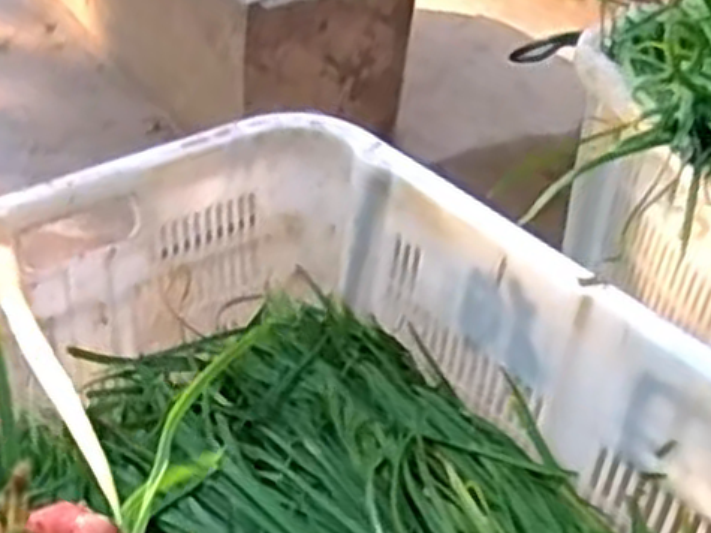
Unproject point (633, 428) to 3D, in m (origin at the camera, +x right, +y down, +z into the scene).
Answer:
(0.181, 0.107, 0.694)

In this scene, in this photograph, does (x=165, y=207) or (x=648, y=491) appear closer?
(x=648, y=491)

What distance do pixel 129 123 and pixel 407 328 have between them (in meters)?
0.732

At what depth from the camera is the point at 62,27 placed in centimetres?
161.8

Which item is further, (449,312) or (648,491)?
(449,312)

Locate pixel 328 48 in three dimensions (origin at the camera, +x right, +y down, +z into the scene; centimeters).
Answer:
(-3.4, -26.4, 127.5)

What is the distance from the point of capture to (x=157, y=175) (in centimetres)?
79.7

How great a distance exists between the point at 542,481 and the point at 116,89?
100.4 cm

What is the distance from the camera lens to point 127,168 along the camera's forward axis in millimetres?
782

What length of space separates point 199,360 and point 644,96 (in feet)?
1.346

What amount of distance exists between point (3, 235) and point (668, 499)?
49.0 cm

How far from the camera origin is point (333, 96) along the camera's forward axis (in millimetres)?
1314

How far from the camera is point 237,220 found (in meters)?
0.862

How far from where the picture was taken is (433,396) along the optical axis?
81.9 cm

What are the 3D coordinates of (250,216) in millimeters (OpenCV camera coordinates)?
(-89, -42, 868)

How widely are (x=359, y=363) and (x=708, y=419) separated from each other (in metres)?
0.273

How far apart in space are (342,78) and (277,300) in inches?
20.32

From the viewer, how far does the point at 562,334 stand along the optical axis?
72.0cm

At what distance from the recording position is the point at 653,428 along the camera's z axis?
26.82 inches

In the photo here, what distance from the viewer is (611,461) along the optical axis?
0.721 meters
